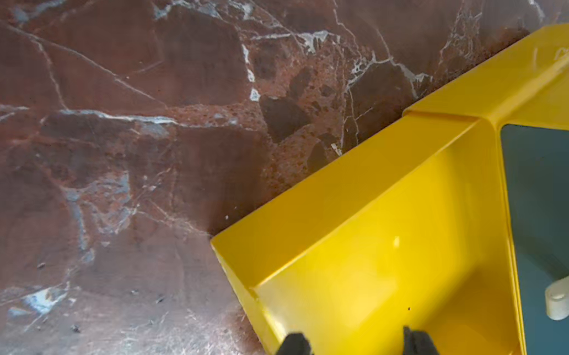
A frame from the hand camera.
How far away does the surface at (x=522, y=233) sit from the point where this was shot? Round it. That's 20 cm.
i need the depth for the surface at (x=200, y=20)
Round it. It's 18 cm away.
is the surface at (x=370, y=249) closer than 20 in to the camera yep
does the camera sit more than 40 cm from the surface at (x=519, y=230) nope
